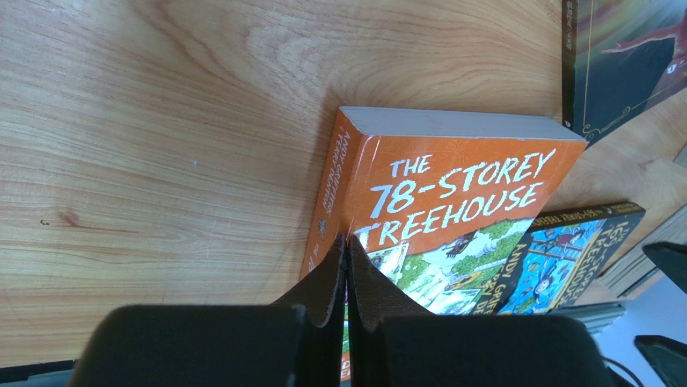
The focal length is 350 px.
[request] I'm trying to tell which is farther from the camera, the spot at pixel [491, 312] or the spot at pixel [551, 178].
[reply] the spot at pixel [491, 312]
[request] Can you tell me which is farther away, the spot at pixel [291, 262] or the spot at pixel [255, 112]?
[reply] the spot at pixel [291, 262]
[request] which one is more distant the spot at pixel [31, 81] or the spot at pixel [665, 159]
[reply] the spot at pixel [665, 159]
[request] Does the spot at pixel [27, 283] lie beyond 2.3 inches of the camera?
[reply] yes
